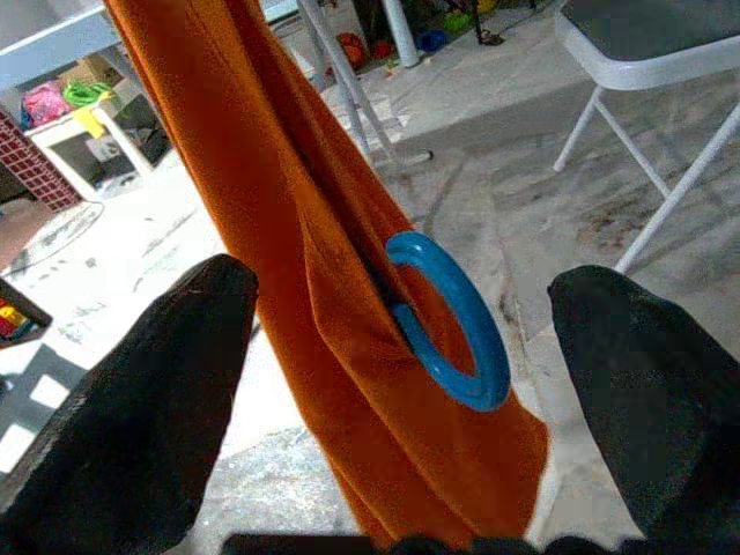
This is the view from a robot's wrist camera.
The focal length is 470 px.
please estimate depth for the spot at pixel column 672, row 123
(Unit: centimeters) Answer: 113.5 cm, roughly.
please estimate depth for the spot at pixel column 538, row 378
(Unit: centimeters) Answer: 81.6 cm, roughly.
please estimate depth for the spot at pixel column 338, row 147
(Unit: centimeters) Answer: 14.6 cm, roughly.
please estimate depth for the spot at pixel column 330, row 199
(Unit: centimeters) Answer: 13.8 cm, roughly.
